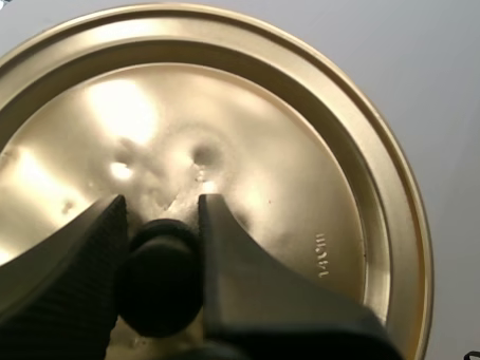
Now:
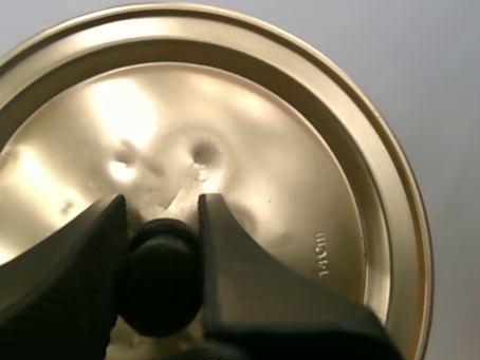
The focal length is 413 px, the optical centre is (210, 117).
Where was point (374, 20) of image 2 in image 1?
[363, 45]
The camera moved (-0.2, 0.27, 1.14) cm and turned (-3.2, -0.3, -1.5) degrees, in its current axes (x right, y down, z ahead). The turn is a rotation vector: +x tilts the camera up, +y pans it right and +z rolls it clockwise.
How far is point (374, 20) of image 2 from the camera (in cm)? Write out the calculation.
Match in image 1: (363, 45)
Lens distortion: small
With the camera's turn undone = (363, 45) rotated by (3.2, 0.3, 1.5) degrees = (369, 25)
Shift in x = 369 − 374 = -5 px, too small to triangulate
Depth by eye ≈ 45.6 cm
